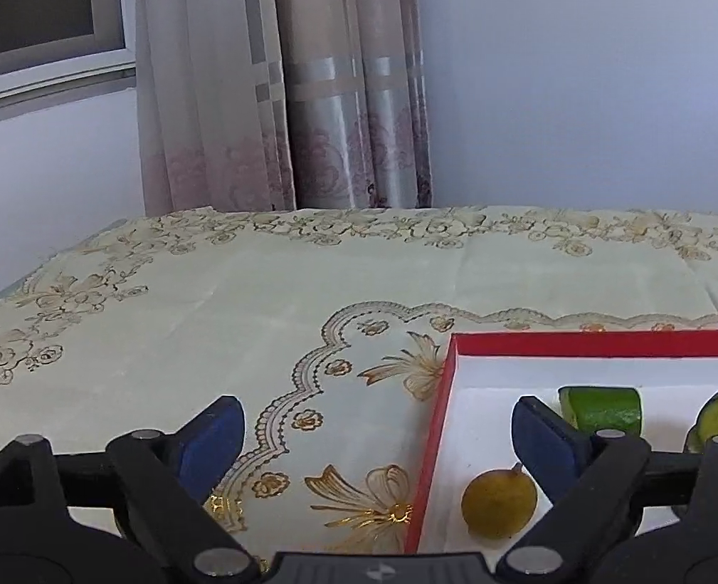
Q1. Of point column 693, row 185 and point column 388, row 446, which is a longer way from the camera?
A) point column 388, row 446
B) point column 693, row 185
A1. B)

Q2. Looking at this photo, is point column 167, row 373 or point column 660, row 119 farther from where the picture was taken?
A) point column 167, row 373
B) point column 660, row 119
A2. B)

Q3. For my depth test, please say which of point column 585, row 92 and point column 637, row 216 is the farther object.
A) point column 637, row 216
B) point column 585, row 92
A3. B)

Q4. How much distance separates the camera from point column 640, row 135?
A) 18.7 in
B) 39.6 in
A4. B)

